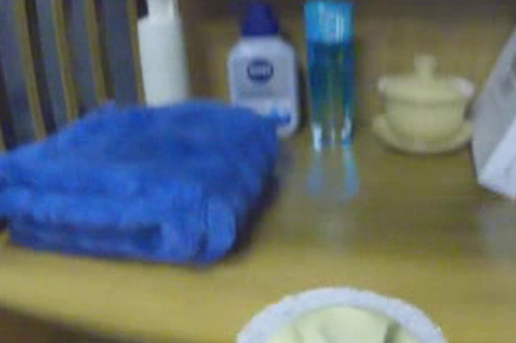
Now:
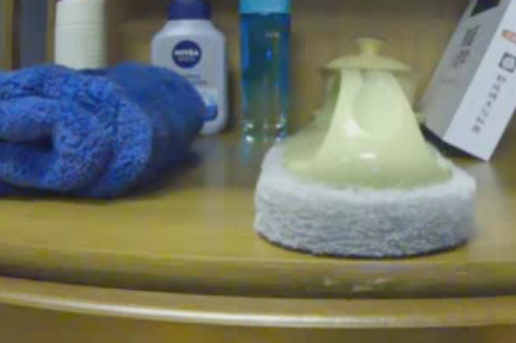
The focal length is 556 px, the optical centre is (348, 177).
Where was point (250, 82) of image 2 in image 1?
[318, 95]
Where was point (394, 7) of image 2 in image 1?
[455, 7]
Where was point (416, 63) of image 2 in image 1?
[471, 73]
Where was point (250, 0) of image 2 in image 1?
[315, 27]
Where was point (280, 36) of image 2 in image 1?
[344, 59]
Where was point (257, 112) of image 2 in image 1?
[324, 119]
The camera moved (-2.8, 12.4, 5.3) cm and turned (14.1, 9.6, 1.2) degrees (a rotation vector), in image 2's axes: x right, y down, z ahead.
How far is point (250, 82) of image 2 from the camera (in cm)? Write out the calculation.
Same point in image 1: (318, 95)
Lens distortion: too large to triangulate
Depth ≈ 41.5 cm
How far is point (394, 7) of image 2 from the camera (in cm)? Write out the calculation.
Same point in image 1: (455, 7)
Lens distortion: too large to triangulate
Depth ≈ 48.1 cm
